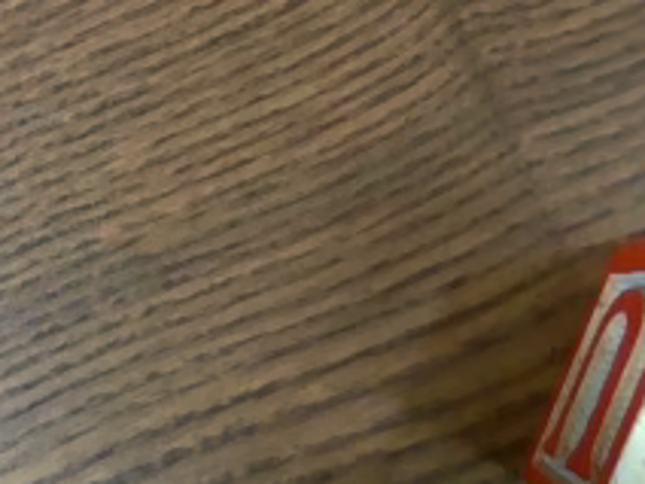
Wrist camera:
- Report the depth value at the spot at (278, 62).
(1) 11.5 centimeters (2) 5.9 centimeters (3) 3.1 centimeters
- 1
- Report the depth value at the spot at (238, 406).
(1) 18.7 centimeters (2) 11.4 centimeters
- 2
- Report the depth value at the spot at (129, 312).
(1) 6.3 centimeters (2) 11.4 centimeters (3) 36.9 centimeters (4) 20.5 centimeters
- 2
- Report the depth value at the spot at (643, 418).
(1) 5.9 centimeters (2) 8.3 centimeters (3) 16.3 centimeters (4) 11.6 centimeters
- 2
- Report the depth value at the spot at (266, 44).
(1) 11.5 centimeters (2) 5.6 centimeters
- 1
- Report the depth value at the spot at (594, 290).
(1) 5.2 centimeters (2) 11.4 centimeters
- 2
